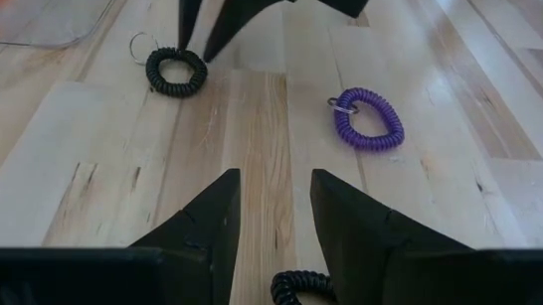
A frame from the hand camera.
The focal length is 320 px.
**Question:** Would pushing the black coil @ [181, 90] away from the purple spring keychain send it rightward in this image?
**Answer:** no

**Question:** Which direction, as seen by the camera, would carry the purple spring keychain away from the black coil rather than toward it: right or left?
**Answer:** right

